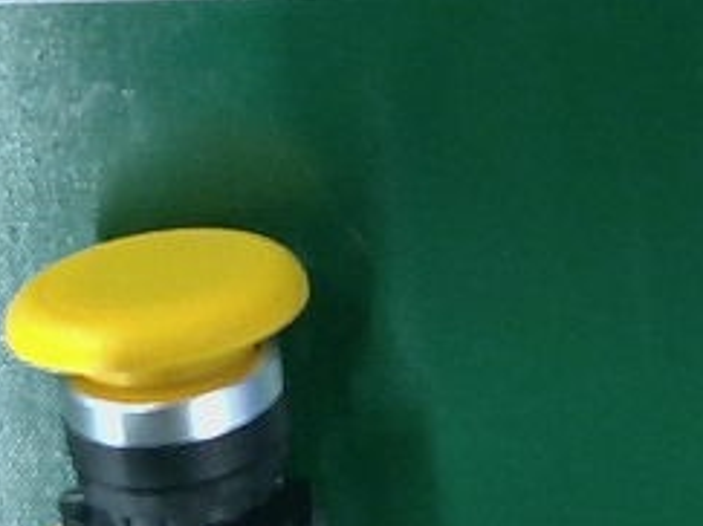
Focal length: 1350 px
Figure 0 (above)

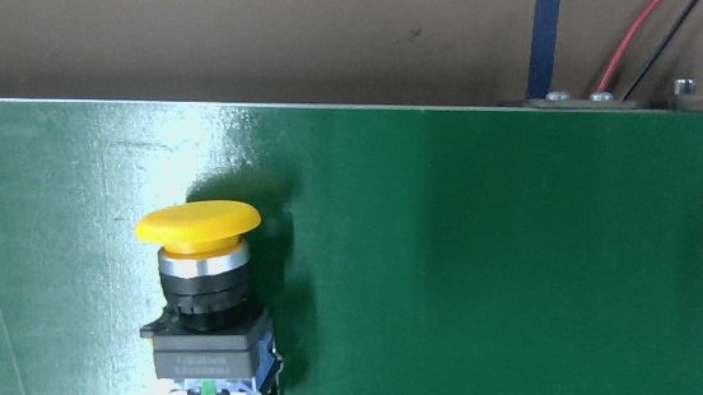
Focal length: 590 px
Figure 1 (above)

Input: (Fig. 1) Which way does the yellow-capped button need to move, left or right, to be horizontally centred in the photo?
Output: right
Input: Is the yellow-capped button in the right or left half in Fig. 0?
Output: left
